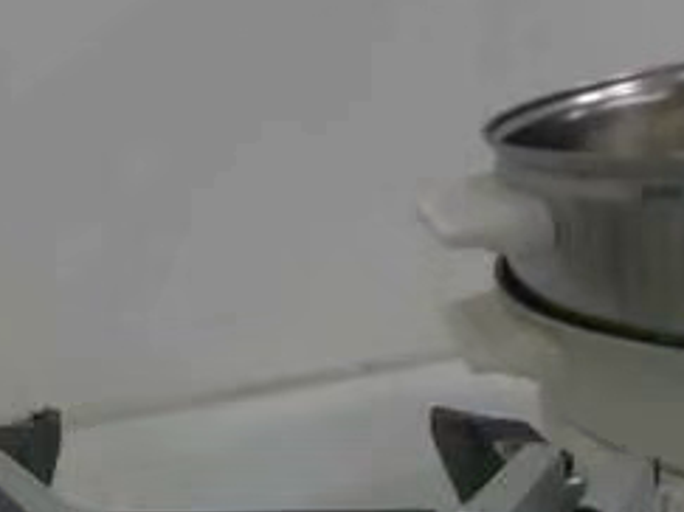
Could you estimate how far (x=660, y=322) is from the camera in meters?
0.365

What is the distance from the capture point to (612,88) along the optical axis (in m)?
0.552

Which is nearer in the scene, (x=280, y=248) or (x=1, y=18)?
(x=1, y=18)

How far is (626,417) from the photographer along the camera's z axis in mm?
394

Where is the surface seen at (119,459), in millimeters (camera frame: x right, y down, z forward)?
(-165, 150, 672)

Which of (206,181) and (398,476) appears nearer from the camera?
(398,476)

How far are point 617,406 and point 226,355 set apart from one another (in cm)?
41.4

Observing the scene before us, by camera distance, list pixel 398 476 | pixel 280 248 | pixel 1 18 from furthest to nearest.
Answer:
pixel 280 248
pixel 1 18
pixel 398 476

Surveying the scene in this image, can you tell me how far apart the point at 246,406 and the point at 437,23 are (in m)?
0.330

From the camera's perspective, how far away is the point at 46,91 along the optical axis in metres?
0.686

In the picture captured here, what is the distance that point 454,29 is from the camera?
0.715 meters

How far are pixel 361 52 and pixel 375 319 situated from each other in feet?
0.698

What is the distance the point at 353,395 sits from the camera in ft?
2.399

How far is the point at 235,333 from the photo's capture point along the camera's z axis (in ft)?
2.462

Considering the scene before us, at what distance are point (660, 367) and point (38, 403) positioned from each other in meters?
0.531

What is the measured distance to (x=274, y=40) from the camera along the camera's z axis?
699 mm

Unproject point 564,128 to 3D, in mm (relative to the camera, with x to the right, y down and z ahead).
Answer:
(119, -71, 528)

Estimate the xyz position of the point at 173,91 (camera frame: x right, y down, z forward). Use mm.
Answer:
(-131, -127, 699)

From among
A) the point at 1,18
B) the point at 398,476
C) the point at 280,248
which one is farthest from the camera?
the point at 280,248

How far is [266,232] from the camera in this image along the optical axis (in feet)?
2.408

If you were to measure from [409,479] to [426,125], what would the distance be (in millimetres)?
276

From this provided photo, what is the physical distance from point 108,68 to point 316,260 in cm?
22.2
